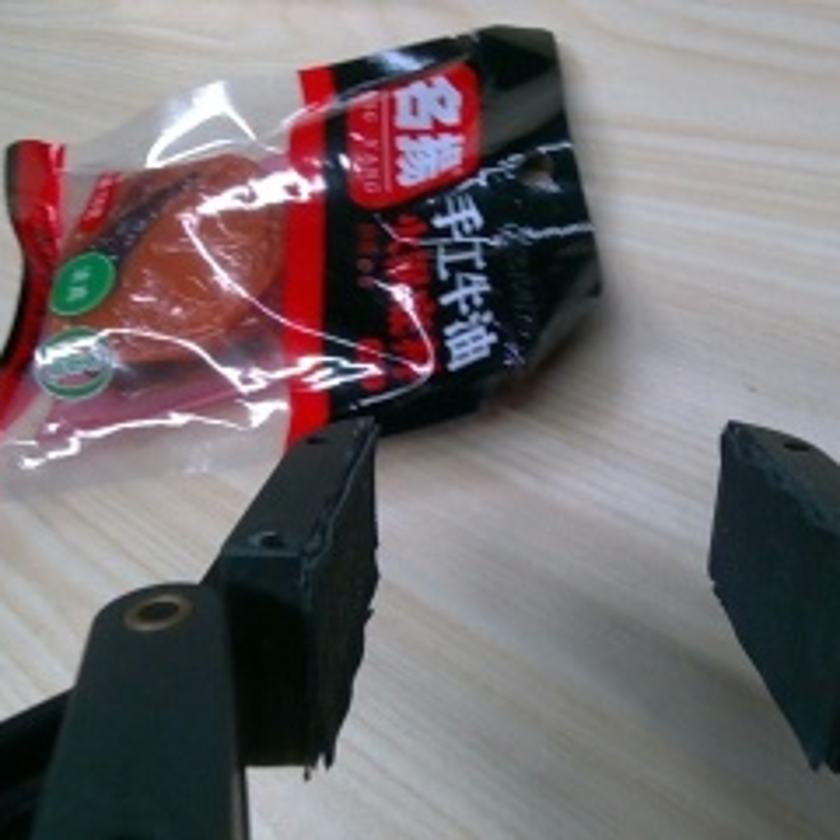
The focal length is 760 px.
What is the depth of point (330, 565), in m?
0.075
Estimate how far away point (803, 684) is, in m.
0.076
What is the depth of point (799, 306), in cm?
14.6
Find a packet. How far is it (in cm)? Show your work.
Position in the image: (309, 253)
Opposite edges: (14, 317), (584, 201)
Apparent span = √((584 - 14)² + (317 - 201)²) = 582 px
Actual span ≈ 13.3 cm
Distance = focal length · actual span / apparent span = 760 · 13.3 / 582 = 17.4 cm
